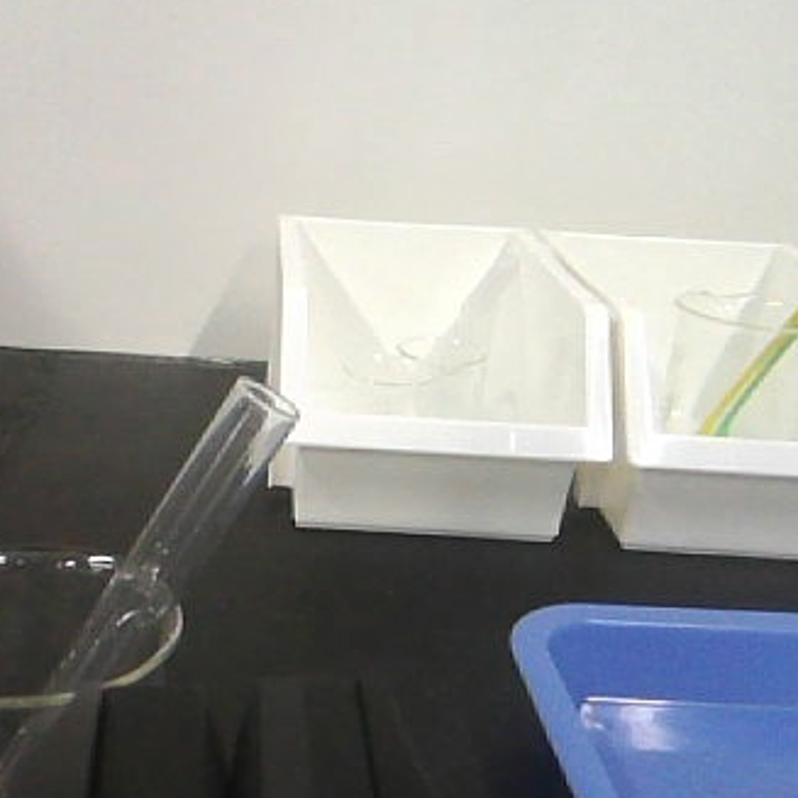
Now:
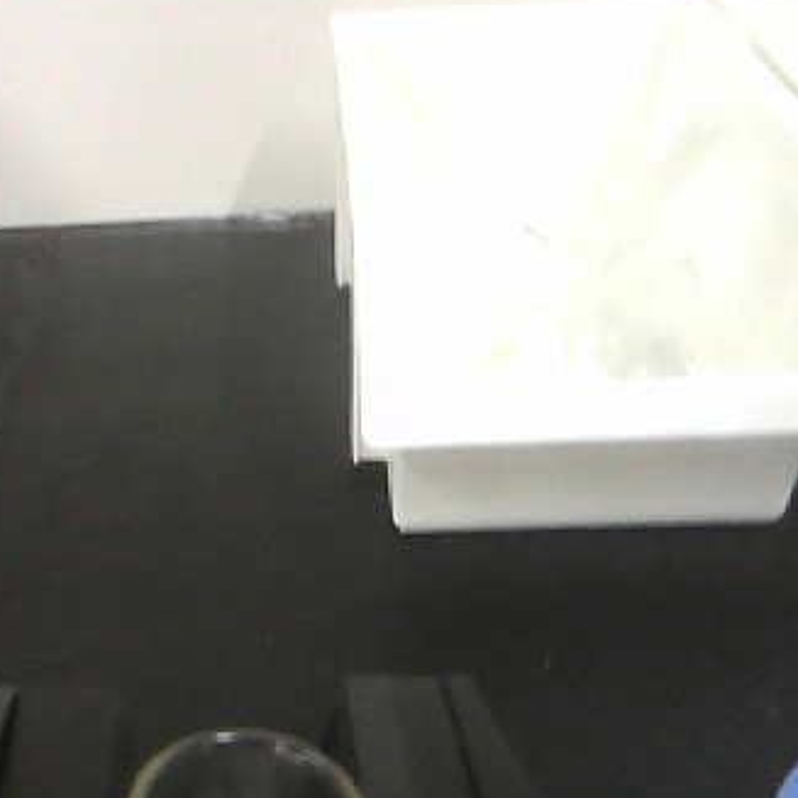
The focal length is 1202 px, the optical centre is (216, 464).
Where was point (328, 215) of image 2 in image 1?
[261, 363]
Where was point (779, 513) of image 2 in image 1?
[553, 536]
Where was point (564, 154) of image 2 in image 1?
[434, 326]
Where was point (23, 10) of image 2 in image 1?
[57, 190]
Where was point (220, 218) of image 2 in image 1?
[181, 357]
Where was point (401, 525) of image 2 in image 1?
[298, 521]
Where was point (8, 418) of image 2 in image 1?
[17, 449]
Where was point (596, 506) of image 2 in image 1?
[432, 517]
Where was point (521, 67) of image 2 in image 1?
[406, 262]
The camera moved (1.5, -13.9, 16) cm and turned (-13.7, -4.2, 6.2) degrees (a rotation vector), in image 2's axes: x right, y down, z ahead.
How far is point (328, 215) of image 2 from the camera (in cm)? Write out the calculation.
In image 1: (261, 363)
Lens distortion: small
Without the rotation = (261, 363) rotated by (13.7, 4.2, -6.2) degrees = (326, 51)
Parallax in y = 51 - 215 = -164 px
Pixels from centre = 51 - 464 = -413 px
Depth = (focal length * move down - pixels from centre * move ahead) / parallax = (1202 * (-13.9) - (-413) * 16) / (-164) = (-16707.8 - (-6608)) / (-164) = -10099.8 / (-164) = 61.6 cm
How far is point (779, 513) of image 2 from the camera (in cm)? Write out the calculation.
In image 1: (553, 536)
Lens distortion: small
Without the rotation = (553, 536) rotated by (13.7, 4.2, -6.2) degrees = (648, 201)
Parallax in y = 201 - 513 = -312 px
Pixels from centre = 201 - 464 = -263 px
Depth = (focal length * move down - pixels from centre * move ahead) / parallax = (1202 * (-13.9) - (-263) * 16) / (-312) = (-16707.8 - (-4208)) / (-312) = -12499.8 / (-312) = 40.1 cm
